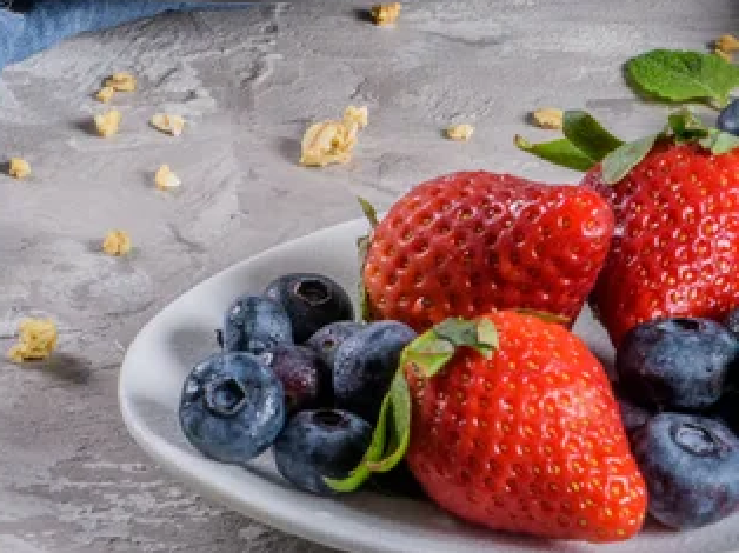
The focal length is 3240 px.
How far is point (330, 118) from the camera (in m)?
0.605
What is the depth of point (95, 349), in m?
0.544
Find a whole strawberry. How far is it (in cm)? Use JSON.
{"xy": [511, 431], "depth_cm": 46.6}
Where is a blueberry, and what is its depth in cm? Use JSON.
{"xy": [231, 408], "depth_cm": 48.2}
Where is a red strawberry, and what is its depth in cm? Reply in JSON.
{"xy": [485, 250], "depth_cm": 49.1}
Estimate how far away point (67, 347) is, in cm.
54.4
